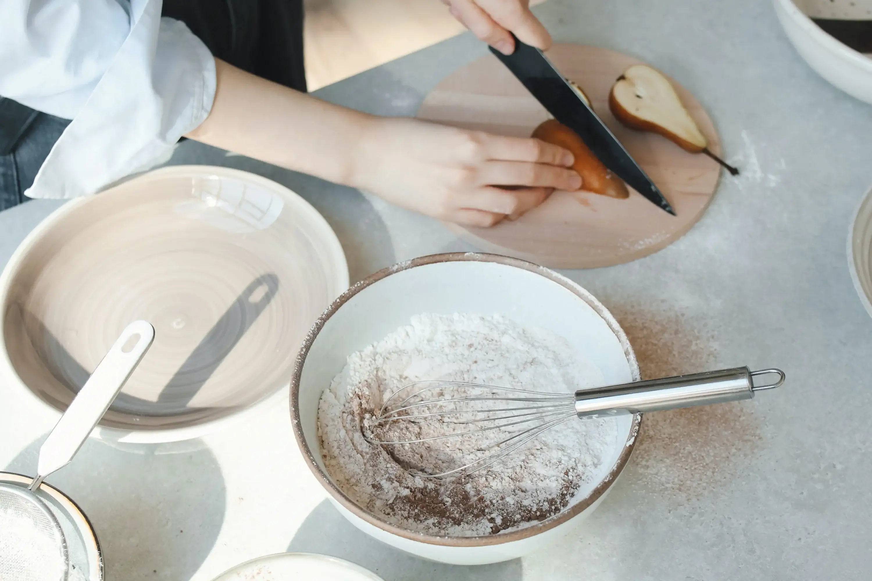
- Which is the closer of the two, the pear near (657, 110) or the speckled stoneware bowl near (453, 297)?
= speckled stoneware bowl
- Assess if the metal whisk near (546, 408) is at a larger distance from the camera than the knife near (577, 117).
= No.
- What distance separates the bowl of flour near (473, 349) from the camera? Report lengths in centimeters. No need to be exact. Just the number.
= 67
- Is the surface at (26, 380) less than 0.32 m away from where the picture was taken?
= No.
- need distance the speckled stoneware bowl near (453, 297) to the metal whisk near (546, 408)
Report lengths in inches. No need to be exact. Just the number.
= 4
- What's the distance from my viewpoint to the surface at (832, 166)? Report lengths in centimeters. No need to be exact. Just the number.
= 80
